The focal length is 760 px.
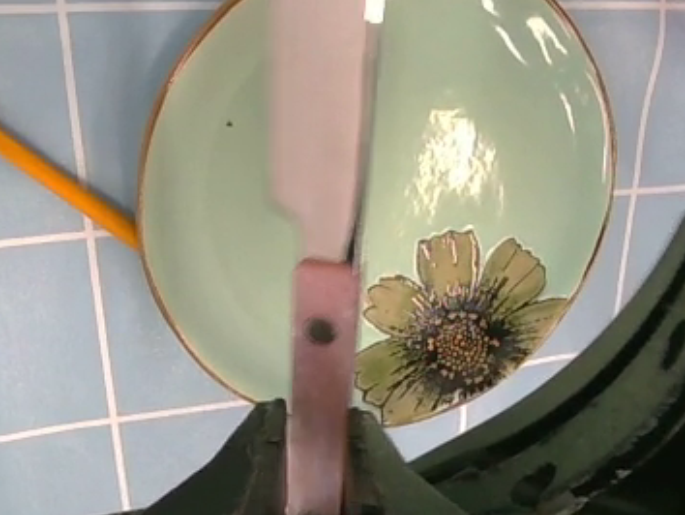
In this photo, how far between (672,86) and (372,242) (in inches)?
6.22

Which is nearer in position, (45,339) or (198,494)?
(198,494)

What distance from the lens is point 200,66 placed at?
269 millimetres

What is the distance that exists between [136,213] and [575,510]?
0.203 meters

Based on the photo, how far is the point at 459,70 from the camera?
311mm

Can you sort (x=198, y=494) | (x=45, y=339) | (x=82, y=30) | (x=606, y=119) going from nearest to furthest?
(x=198, y=494), (x=82, y=30), (x=45, y=339), (x=606, y=119)

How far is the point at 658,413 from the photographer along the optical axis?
0.337ft

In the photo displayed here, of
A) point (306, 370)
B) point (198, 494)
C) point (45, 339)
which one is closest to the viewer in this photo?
point (198, 494)

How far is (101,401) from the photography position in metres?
0.313

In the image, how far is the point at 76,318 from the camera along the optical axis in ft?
0.983

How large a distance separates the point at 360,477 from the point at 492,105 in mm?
243

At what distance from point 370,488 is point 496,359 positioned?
0.256m

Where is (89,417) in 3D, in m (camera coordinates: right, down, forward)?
(-0.107, 0.068, 0.313)

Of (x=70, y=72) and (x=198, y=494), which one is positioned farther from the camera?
(x=70, y=72)

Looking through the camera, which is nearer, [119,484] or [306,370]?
[306,370]

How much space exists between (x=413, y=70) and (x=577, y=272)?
11.6cm

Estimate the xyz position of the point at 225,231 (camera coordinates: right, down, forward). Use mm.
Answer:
(-46, -10, 298)

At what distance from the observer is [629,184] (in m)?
0.361

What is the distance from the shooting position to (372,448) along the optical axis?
0.116m

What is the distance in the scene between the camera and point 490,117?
32.1cm

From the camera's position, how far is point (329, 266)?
122mm

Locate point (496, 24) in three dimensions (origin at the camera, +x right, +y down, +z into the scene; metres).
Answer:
(0.060, -0.091, 0.305)

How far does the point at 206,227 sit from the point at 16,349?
91 millimetres
